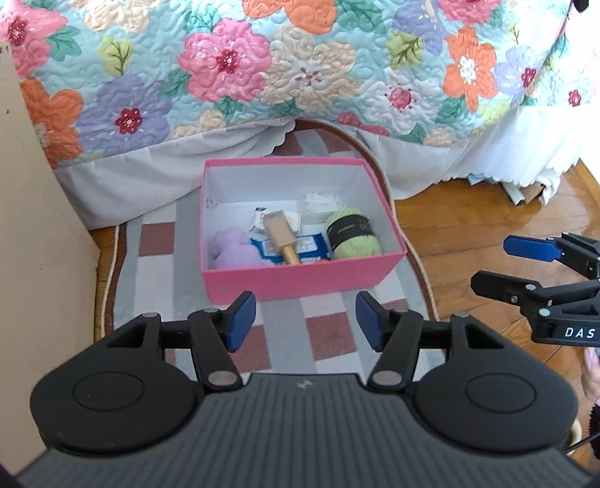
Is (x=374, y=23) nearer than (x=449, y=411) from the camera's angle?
No

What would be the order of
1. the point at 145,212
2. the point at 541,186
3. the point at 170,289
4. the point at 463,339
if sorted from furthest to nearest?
the point at 541,186 > the point at 145,212 > the point at 170,289 > the point at 463,339

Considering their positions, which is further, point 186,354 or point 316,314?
point 316,314

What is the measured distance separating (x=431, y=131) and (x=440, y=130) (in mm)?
18

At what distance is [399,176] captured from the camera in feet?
1.842

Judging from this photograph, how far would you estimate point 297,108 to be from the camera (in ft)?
1.512

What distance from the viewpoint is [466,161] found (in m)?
0.643

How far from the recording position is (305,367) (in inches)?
14.59

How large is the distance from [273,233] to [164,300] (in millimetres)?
206

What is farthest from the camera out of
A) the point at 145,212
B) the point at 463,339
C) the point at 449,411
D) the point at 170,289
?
the point at 145,212

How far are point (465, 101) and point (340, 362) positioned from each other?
496 mm

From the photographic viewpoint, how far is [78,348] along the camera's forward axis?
26.6cm

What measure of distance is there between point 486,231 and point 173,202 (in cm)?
75.1

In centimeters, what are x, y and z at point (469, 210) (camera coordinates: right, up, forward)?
(45.4, 5.8, 66.4)

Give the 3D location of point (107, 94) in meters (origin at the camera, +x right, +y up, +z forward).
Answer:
(-0.284, 0.198, 0.296)

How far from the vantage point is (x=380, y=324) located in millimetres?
101

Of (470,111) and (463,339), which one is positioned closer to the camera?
(463,339)

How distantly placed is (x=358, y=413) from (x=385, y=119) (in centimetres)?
49.6

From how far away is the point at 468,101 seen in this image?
409 millimetres

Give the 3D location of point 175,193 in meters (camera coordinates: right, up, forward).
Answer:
(-0.237, 0.071, 0.479)

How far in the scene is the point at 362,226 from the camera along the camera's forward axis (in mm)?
448

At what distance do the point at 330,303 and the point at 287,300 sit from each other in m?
0.070

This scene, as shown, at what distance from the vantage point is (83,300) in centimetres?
31.4
